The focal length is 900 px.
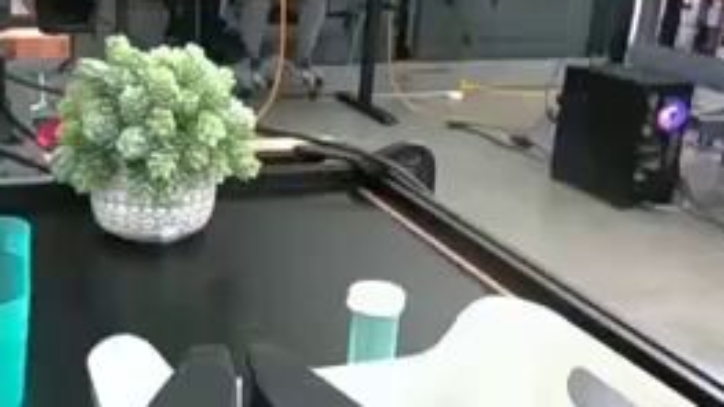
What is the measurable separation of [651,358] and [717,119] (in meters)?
3.811

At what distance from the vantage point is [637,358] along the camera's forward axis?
519mm

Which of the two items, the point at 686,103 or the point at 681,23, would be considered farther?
the point at 681,23

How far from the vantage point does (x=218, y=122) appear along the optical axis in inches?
23.97

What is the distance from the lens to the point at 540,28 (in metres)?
5.762

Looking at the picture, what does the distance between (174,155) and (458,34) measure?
5.175 m

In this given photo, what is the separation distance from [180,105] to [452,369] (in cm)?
29.1

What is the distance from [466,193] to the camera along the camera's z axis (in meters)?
3.904

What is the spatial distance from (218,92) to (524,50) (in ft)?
17.480

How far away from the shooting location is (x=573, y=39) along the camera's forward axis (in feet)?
19.167

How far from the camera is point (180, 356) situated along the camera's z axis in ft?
1.598

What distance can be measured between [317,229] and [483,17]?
511.1cm

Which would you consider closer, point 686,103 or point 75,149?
point 75,149

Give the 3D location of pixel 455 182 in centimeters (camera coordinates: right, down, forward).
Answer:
(37.7, -8.7, 406.6)

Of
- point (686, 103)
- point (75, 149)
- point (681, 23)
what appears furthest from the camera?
point (681, 23)

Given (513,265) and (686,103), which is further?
(686,103)

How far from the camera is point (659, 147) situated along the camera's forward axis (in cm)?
389.7

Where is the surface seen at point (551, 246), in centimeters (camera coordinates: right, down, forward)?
(64.8, 15.6, 339.8)

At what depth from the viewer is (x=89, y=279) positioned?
578 mm

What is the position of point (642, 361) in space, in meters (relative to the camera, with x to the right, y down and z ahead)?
(0.145, 0.085, 0.516)

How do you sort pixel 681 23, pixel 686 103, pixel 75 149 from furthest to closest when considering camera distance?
pixel 681 23 > pixel 686 103 > pixel 75 149

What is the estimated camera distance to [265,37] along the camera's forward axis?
500.5 centimetres

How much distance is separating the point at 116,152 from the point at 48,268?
3.68 inches
